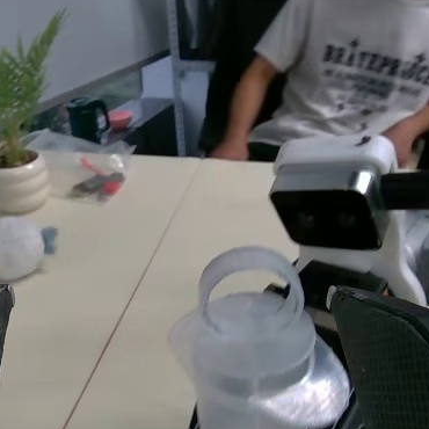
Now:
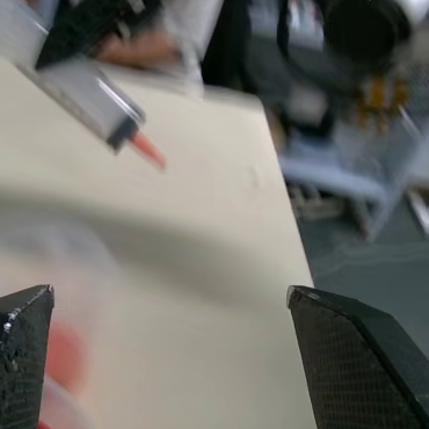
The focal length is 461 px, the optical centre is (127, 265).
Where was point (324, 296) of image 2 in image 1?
on the gripper
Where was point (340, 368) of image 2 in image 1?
on the gripper
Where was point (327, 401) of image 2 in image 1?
on the gripper
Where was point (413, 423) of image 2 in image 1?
on the gripper
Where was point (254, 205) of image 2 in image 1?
out of view
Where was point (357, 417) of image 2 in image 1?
on the gripper
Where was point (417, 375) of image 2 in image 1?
on the gripper
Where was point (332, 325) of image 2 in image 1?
on the gripper
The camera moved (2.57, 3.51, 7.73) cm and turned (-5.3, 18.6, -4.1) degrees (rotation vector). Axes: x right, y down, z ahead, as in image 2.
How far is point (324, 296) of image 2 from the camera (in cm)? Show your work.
In image 1: it moves with the camera, so can't triangulate
Estimated depth ≈ 9.2 cm
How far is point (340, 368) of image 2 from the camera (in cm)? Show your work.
In image 1: it moves with the camera, so can't triangulate
Estimated depth ≈ 7.9 cm
